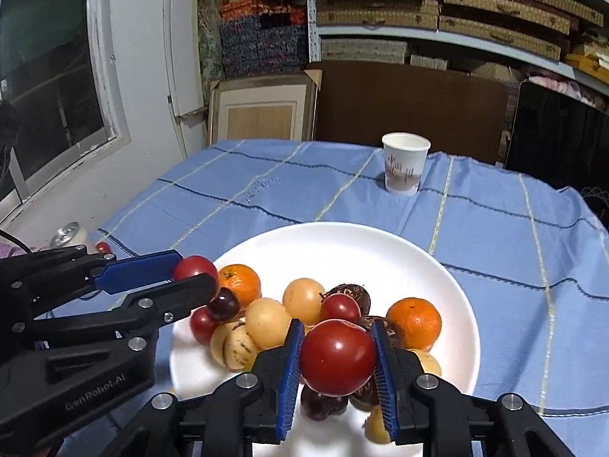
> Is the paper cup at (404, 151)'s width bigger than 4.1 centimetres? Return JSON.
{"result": true}
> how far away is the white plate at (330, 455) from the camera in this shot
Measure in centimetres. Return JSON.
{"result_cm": 16.6}
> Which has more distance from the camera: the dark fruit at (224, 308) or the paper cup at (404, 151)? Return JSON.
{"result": "paper cup"}
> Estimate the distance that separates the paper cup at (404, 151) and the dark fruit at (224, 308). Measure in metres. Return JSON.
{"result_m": 0.313}
